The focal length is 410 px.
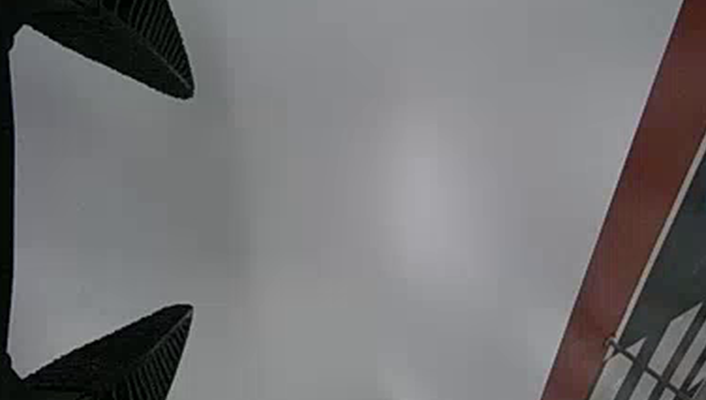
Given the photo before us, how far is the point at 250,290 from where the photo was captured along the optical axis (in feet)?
0.982

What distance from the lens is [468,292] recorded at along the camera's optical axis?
0.434 m

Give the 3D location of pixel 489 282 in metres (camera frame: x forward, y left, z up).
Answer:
(0.445, -0.149, -0.091)

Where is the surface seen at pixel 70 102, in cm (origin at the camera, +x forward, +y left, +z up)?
(19.9, 13.9, 4.8)

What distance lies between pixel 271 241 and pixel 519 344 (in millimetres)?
419

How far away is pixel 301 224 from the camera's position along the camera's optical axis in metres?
0.295

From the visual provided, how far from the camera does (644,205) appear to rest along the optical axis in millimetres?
2420

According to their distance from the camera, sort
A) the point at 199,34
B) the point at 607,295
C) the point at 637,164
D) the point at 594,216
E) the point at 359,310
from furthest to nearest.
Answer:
the point at 607,295 > the point at 637,164 > the point at 594,216 > the point at 359,310 > the point at 199,34

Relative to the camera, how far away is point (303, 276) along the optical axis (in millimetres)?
316

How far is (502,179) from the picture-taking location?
37.8 centimetres

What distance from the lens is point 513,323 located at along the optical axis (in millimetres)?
516

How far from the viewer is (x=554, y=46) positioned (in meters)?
0.335

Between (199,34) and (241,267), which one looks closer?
(199,34)

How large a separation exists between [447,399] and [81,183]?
19.13 inches

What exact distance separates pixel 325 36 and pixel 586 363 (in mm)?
3649

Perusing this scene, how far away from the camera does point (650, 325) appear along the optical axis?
3417mm

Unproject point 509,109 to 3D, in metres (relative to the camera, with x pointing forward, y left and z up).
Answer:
(0.343, -0.133, 0.076)

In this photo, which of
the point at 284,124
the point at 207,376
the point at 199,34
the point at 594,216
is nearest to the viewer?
the point at 199,34

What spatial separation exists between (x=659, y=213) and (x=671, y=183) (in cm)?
21.5

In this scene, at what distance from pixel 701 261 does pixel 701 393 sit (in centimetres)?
356.2

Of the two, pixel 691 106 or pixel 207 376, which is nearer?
pixel 207 376

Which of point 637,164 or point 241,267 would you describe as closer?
point 241,267

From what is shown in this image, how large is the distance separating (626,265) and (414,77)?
299.7cm
